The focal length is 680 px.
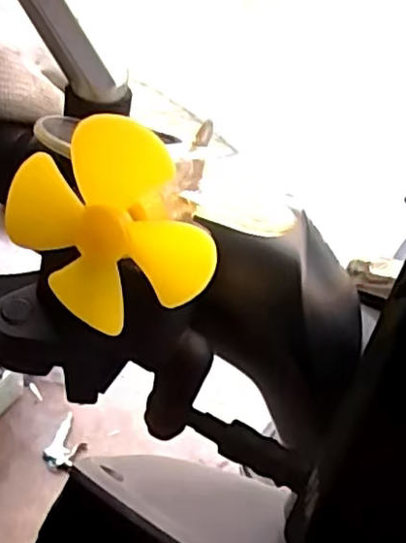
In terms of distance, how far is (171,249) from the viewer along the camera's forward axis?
158 mm

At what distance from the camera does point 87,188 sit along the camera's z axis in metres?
0.160

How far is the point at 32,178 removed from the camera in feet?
0.543

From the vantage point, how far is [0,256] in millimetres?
1883

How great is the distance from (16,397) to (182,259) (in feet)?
4.850

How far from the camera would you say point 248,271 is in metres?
0.233

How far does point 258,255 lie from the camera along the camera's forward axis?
0.755 feet

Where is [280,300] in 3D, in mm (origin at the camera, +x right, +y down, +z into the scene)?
(25, 10, 231)

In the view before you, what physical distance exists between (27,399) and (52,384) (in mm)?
71

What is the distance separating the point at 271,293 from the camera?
0.232 m

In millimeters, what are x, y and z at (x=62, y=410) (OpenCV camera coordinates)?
(-334, 328, 1565)

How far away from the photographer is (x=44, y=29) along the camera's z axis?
198 millimetres

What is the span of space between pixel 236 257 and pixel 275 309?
0.022 meters

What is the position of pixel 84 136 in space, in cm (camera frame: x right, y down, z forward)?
(-2.8, -3.1, 15.6)

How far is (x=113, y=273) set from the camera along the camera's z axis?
16.5 centimetres
